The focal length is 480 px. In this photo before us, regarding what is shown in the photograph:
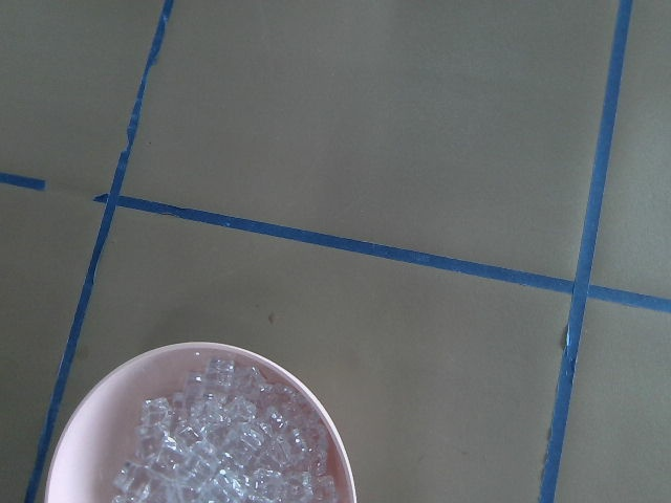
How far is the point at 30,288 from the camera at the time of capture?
1.450ft

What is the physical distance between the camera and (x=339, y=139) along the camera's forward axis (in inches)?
16.56

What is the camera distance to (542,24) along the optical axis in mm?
409

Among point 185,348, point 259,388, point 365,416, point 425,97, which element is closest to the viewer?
point 185,348

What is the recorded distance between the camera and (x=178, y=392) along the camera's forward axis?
368mm

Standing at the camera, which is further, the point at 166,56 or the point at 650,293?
the point at 166,56

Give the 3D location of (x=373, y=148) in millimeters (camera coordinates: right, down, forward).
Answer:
(32, -87, 415)

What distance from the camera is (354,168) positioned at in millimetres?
415

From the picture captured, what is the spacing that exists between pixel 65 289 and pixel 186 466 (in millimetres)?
201

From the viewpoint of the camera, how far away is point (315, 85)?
431 millimetres

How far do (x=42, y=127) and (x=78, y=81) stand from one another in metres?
0.056

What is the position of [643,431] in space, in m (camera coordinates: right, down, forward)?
(0.226, 0.134, 0.355)

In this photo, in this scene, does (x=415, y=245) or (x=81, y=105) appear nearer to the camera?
(x=415, y=245)

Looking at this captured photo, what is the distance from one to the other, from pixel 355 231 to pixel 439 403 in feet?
0.503

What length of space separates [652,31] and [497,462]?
0.369 meters

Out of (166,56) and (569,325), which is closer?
(569,325)

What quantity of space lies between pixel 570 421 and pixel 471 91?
27.4 cm

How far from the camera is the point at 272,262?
0.413 metres

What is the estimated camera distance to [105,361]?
42.2 cm

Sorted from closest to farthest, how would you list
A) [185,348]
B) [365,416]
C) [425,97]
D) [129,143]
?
[185,348], [365,416], [425,97], [129,143]

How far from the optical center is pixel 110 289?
0.431 m

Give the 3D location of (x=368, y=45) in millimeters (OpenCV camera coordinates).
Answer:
(28, -181, 429)

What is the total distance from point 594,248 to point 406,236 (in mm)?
146
